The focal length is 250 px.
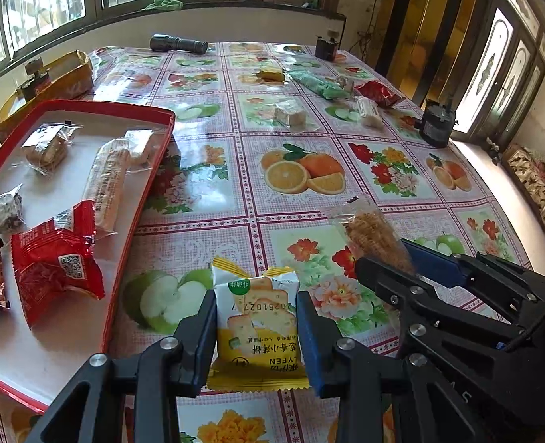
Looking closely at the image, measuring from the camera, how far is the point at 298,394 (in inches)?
4.78

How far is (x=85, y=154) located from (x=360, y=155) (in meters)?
0.30

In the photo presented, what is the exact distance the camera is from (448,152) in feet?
1.08

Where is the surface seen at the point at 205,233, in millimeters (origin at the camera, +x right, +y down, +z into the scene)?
(-51, 9, 183)

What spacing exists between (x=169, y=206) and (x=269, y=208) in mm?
85

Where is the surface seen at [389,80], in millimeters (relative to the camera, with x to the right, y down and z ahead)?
(686, -817, 1141)

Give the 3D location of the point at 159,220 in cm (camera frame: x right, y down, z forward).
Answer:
(-9.1, -0.1, 18.4)

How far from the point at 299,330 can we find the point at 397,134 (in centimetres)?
34.4

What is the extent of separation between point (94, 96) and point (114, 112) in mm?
103

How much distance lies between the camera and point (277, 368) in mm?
94

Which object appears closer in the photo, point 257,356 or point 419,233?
point 257,356

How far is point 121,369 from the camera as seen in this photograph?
0.195 ft

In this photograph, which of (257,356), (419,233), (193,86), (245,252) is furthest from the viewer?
(193,86)

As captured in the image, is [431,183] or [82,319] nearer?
[82,319]

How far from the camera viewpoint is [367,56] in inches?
46.42

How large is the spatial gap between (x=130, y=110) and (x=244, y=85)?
0.646ft

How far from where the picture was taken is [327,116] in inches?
12.59

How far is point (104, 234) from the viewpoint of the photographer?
14.8cm

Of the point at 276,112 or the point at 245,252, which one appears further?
the point at 276,112

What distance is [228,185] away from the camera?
21.6 cm

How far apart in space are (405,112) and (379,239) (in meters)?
0.38

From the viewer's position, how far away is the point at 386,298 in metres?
0.12

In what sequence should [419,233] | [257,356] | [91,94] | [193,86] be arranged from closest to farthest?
1. [257,356]
2. [419,233]
3. [91,94]
4. [193,86]
